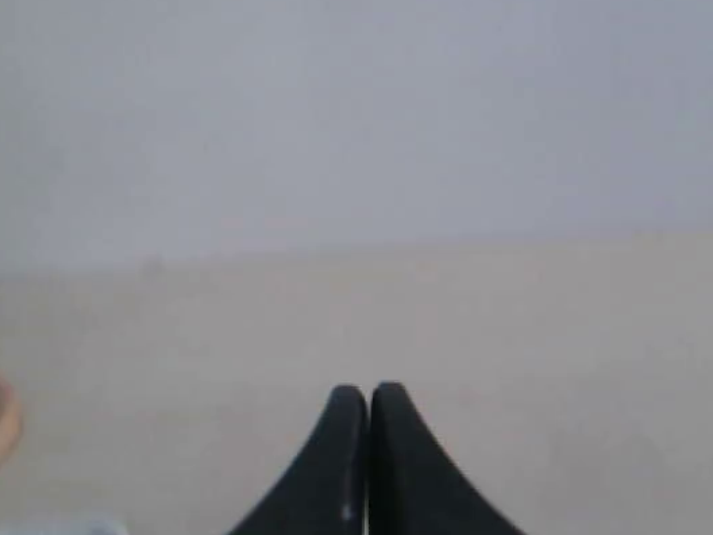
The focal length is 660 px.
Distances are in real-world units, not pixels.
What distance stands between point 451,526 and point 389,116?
1.972 ft

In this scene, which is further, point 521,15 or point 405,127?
point 405,127

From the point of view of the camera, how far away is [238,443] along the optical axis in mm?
430

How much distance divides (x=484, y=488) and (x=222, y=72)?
0.44m

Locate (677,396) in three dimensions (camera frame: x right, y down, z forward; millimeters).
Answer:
(211, 85, 439)

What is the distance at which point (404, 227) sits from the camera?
0.69 metres

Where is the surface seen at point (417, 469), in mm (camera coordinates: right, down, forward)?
(8, 26, 87)

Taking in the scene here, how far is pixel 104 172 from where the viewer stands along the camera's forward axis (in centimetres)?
67.5

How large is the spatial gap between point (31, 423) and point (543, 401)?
34.6cm

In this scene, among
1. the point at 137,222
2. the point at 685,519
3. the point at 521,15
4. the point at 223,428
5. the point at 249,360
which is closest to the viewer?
the point at 685,519

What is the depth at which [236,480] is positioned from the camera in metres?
0.40

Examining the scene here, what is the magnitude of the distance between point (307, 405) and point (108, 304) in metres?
0.24

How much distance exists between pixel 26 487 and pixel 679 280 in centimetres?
51.0

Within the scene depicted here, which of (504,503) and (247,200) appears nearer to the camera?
(504,503)

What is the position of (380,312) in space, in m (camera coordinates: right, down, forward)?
(0.020, 0.038, 0.552)

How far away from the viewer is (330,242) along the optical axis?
2.241 ft

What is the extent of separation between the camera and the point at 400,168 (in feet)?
2.21

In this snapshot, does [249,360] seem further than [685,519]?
Yes

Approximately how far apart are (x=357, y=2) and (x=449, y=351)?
325mm

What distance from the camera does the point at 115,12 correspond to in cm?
60.1

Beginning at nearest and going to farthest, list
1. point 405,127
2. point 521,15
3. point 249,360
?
1. point 249,360
2. point 521,15
3. point 405,127

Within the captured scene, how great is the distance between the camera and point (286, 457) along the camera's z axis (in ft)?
1.36

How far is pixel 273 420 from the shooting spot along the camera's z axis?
1.464ft
